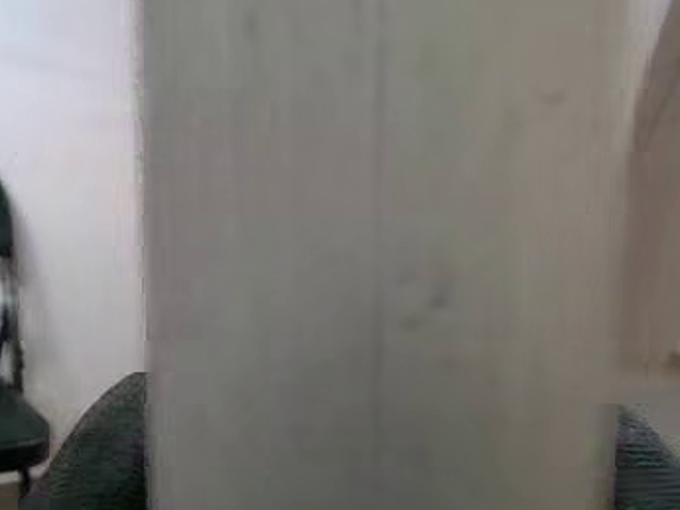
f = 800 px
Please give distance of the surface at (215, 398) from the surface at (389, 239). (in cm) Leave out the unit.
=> 1.7
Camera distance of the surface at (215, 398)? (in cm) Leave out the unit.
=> 5.8
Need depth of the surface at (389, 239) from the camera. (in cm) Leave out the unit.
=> 5.6
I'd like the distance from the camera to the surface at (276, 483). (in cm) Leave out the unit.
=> 5.6
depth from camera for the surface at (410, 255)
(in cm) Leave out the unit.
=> 5.6
